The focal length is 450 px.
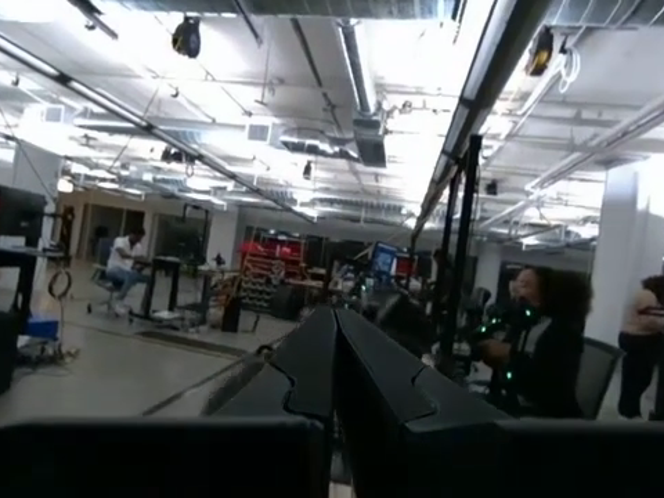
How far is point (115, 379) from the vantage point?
12.153 ft

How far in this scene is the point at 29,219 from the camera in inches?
149.52

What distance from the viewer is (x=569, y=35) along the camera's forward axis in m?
3.354

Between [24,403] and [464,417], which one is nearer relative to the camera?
[464,417]

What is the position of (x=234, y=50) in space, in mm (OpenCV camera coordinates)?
(-888, -1797, 4003)

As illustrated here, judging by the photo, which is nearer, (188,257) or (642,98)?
(642,98)

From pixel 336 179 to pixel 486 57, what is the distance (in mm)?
3577

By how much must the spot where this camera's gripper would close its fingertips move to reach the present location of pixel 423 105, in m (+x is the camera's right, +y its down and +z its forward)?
(0.907, -1.452, 4.454)

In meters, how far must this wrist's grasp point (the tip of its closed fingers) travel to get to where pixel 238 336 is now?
5.883

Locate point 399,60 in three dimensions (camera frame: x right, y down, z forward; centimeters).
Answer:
(56.2, -160.5, 386.0)

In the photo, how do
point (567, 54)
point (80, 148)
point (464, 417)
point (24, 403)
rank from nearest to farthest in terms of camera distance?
point (464, 417), point (24, 403), point (567, 54), point (80, 148)

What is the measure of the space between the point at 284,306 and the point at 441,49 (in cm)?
374.8

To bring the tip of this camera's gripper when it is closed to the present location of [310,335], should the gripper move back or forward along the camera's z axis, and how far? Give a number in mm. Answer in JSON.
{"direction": "back", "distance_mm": 23}

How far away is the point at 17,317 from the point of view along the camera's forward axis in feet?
10.286

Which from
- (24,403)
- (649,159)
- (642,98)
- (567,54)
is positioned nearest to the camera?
(24,403)

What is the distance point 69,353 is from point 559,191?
5.741 m

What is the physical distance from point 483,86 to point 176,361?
3727mm

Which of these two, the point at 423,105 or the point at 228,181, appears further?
the point at 228,181

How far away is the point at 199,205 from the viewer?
5.816 metres

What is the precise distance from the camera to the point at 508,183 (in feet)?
18.646

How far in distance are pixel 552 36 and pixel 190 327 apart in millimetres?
5002

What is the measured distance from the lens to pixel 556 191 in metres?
5.615

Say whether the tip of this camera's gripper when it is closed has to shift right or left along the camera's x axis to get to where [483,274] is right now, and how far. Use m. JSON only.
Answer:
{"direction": "right", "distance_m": 1.873}

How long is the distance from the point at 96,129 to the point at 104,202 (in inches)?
36.10

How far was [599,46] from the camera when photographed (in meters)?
3.476

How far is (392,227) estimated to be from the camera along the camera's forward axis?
595.5 centimetres

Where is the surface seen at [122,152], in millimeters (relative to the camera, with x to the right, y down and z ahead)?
(-2696, -1235, 5566)
